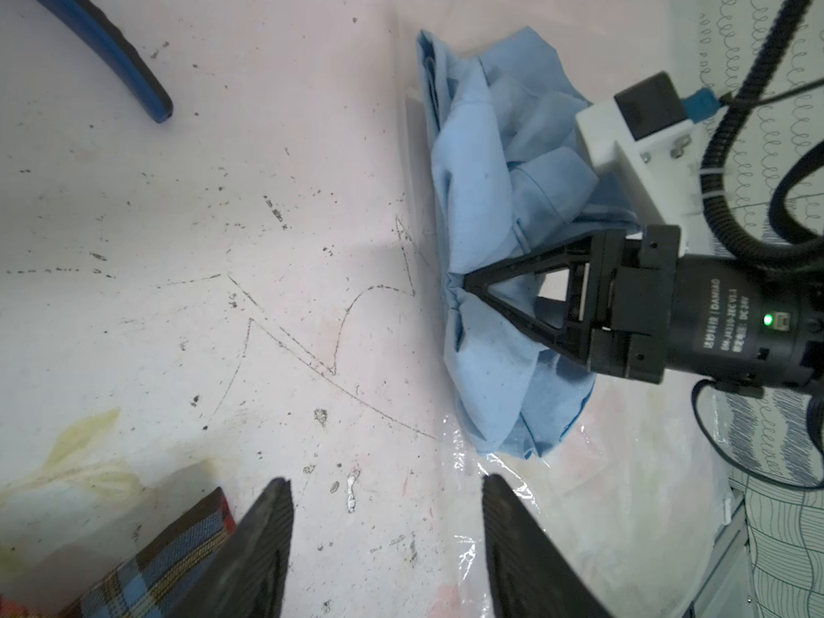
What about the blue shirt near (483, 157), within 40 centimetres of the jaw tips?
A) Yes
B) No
A

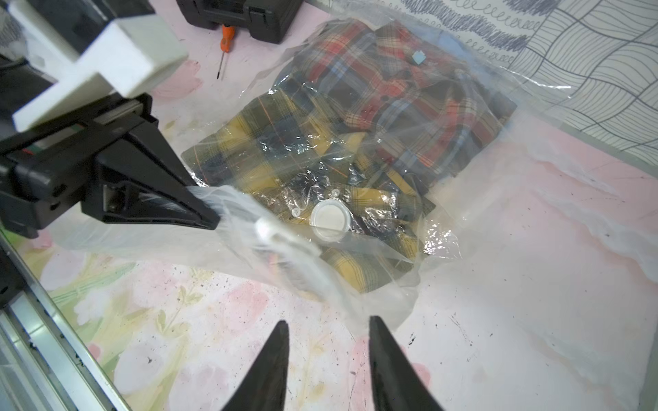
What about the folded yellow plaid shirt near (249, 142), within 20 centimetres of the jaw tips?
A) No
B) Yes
A

